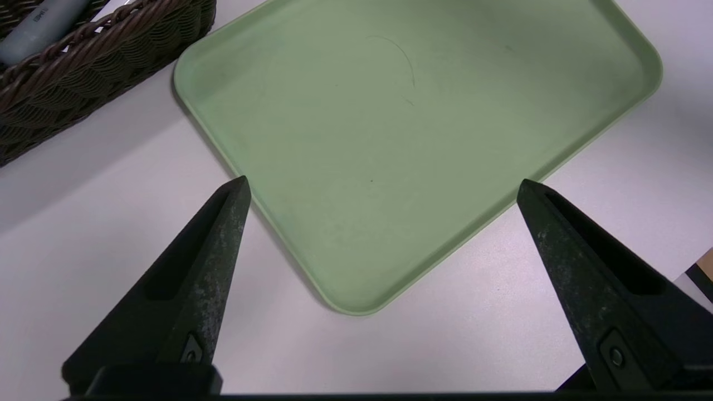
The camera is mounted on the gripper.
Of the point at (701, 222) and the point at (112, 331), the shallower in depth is the point at (112, 331).
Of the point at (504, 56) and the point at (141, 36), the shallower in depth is the point at (141, 36).
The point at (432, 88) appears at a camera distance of 0.32 metres.
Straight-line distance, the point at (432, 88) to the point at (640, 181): 0.21 metres.
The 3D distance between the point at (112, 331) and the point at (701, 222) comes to 0.44 metres.
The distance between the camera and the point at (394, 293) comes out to 0.28 metres.
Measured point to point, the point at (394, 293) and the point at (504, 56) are 0.24 metres apart.
